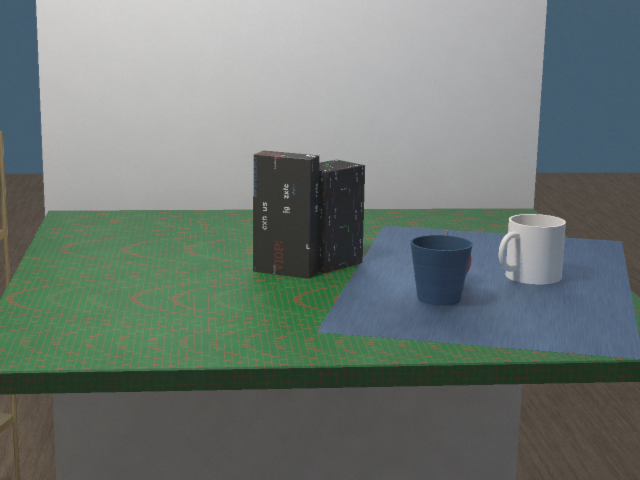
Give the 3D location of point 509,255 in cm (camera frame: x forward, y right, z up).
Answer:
(182.9, 29.4, -2.4)

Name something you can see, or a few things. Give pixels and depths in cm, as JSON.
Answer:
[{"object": "cup", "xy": [440, 267], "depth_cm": 167.2}, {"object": "mug", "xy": [533, 249], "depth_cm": 179.5}]

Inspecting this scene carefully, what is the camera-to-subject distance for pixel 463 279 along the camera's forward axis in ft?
5.575

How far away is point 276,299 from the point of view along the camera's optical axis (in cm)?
171.0

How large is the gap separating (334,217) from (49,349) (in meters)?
0.532

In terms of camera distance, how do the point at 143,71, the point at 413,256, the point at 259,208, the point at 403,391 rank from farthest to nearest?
the point at 403,391
the point at 143,71
the point at 259,208
the point at 413,256

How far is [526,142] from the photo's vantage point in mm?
2314

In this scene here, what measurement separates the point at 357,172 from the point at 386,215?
38.8 cm

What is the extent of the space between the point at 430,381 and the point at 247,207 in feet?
2.954

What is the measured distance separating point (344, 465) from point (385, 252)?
658 millimetres

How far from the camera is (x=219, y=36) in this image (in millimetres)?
2204

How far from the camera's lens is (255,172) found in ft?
5.925

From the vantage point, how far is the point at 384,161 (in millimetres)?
2296

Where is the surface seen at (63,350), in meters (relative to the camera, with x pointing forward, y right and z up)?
(1.488, -0.323, -0.139)

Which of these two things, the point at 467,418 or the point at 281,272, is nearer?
the point at 281,272

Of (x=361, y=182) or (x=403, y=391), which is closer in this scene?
(x=361, y=182)

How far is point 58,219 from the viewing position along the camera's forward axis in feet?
7.073

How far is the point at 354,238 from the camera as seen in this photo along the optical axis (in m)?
1.880
